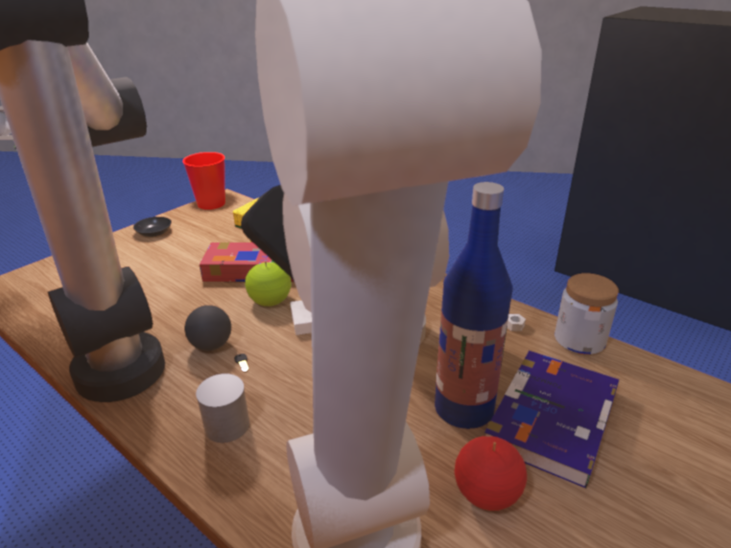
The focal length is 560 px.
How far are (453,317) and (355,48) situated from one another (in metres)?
0.44

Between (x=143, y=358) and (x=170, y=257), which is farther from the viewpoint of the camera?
(x=170, y=257)

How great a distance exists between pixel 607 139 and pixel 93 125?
1.69 metres

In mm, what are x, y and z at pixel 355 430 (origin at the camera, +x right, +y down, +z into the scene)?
(-7, 109, 388)

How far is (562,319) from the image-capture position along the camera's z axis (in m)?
0.80

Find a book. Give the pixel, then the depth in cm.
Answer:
[555, 416], 67.0 cm

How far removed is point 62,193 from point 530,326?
0.66m

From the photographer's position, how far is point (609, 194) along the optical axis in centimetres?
199.9

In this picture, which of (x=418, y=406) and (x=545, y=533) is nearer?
(x=545, y=533)

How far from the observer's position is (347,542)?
494 mm

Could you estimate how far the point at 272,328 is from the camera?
86.4 cm

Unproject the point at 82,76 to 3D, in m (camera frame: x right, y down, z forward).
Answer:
(-0.318, -0.222, 0.625)

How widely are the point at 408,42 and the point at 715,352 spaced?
2003 mm

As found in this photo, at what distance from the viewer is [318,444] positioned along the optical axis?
1.420ft

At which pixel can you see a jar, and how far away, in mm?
[586,313], 761 mm

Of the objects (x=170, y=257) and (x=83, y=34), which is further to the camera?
(x=170, y=257)

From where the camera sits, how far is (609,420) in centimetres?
69.4

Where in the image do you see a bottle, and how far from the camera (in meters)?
(474,319), 0.599 meters

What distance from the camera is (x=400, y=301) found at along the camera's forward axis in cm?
30.9

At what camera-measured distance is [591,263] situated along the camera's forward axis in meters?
2.15

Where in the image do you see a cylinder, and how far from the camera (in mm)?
(223, 408), 642 mm
